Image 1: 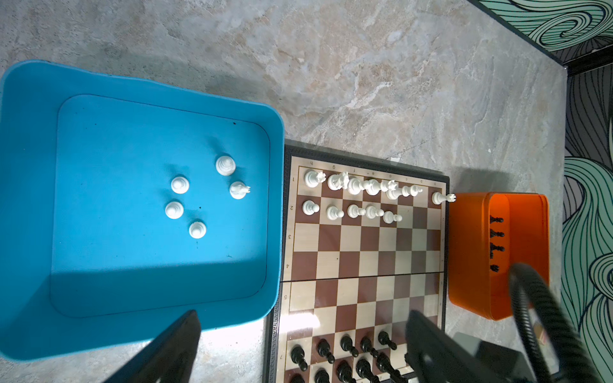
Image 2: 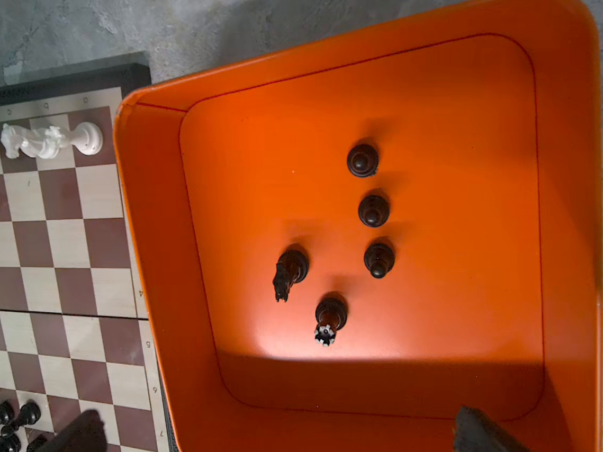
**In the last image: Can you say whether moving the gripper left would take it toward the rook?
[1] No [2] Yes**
1

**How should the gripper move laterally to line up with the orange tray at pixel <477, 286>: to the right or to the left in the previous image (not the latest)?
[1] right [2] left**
1

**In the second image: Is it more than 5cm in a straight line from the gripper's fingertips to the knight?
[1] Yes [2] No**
1

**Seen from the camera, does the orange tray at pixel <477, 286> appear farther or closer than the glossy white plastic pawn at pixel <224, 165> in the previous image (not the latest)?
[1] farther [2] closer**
1

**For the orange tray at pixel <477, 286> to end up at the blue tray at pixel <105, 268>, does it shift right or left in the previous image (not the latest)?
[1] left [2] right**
1

